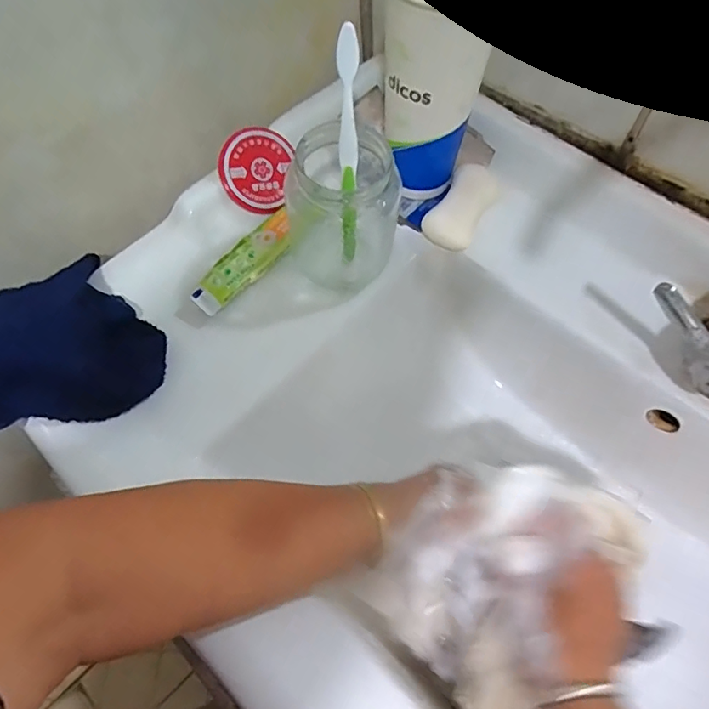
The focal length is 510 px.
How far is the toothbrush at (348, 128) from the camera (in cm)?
36.2
